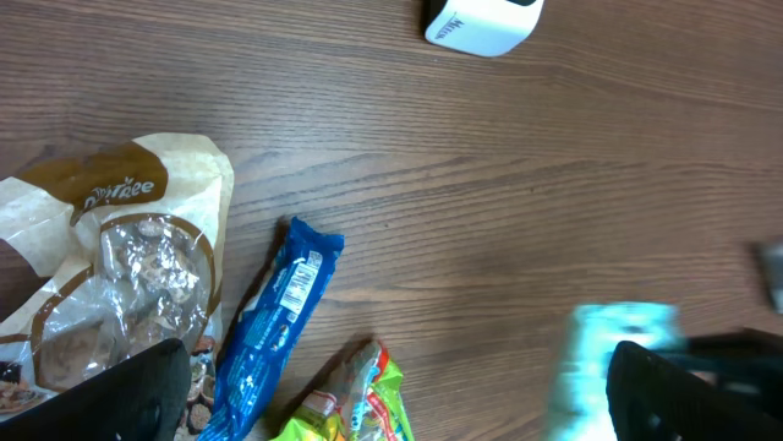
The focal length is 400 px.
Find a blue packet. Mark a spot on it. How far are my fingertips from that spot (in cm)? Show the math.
Where the fingertips would meet: at (389, 362), depth: about 9.5 cm
Blue packet: at (275, 314), depth: about 29.3 cm
Ahead = object depth - fingertip depth = 29.3 - 9.5 = 19.8 cm
Right of the fingertips: about -8.6 cm
Down from the fingertips: about 3.4 cm
Total distance = sqrt(ahead^2 + right^2 + down^2) = sqrt(19.8^2 + (-8.6)^2 + 3.4^2) = 21.9 cm
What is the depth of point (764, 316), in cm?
62.2
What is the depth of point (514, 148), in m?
0.41
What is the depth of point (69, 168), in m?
0.26
